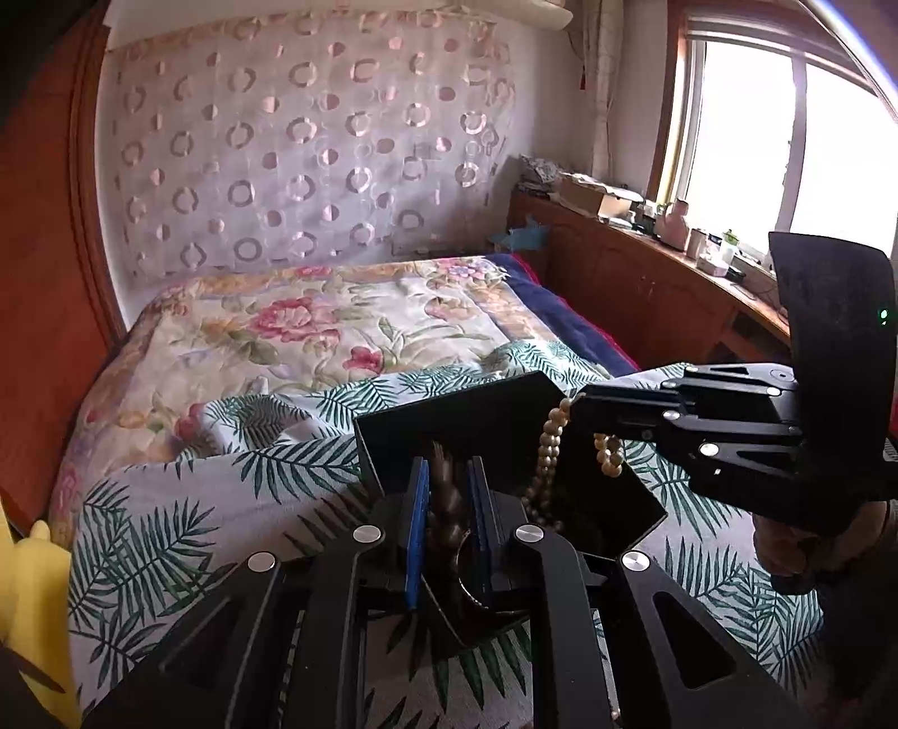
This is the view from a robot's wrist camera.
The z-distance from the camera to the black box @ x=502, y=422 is 9 in.
